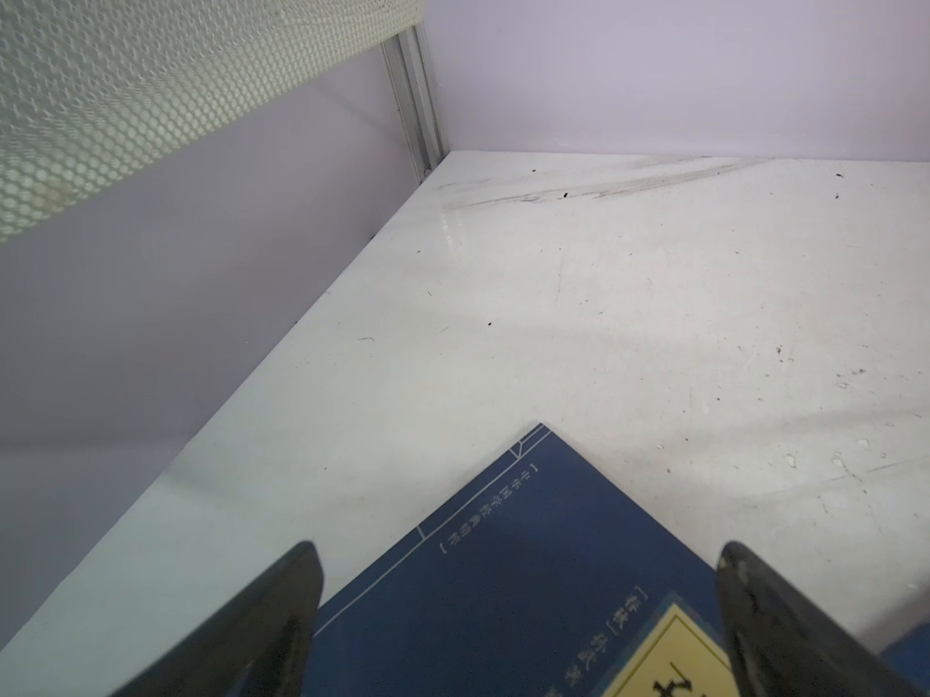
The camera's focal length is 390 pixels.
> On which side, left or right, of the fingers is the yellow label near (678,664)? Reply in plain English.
Easy: right.
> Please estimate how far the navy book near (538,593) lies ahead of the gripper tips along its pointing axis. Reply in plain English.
Roughly 0.9 in ahead of the tips.
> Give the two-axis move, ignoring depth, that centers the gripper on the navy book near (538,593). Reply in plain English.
Move 0.3 in right and 1.8 in down.
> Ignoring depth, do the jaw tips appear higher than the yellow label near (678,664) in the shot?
Yes.
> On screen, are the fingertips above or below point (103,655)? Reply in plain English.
In the photo, the fingertips are above point (103,655).
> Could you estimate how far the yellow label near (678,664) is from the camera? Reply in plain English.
About 4.5 in from the camera.
